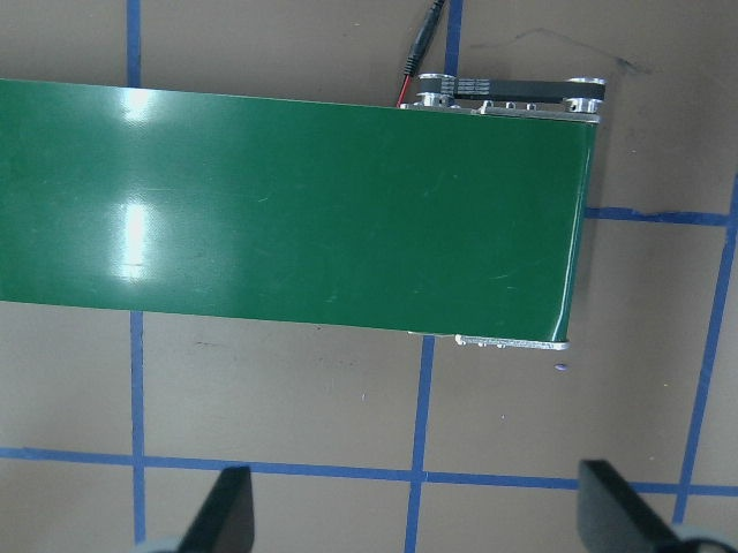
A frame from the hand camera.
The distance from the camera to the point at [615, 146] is 42 centimetres.
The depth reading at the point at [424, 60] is 41 centimetres.
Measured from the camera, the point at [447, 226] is 36 centimetres away.
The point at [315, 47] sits 40 centimetres from the camera.
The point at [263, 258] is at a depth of 36 centimetres.
